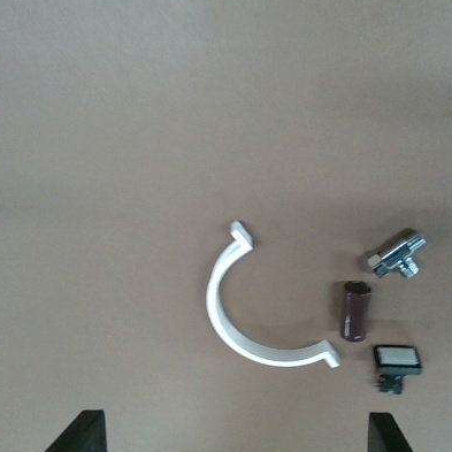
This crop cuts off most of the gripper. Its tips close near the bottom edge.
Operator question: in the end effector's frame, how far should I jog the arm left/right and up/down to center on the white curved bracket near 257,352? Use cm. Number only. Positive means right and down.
[0.1, 6.5]
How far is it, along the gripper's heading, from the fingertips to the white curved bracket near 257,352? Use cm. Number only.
34.3
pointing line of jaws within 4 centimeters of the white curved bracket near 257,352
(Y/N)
N.
